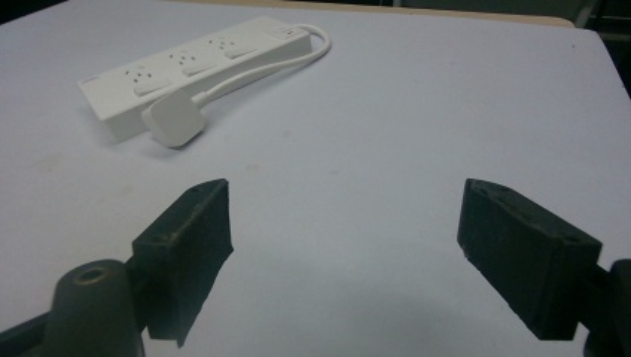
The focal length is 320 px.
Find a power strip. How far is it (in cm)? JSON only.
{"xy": [264, 40], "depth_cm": 33.0}
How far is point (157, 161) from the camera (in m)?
0.25
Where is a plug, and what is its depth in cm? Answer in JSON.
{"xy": [174, 121], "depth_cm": 24.5}
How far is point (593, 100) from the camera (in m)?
0.26
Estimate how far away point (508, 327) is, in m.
0.15
